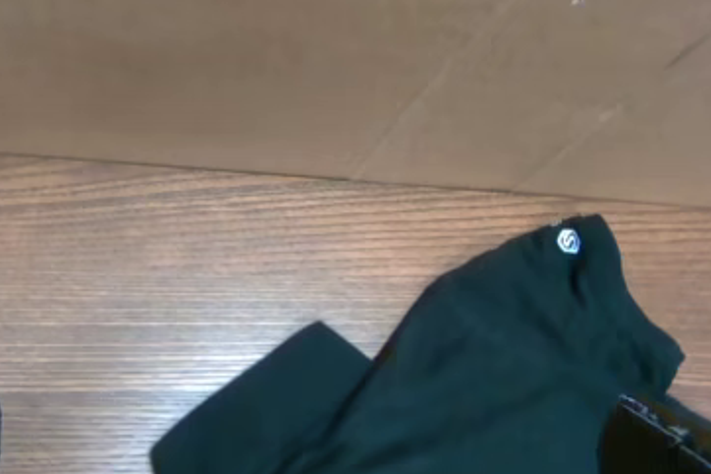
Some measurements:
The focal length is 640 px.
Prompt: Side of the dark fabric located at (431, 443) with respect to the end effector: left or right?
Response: right

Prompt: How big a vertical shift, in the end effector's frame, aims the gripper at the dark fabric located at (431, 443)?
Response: 27.2 centimetres down

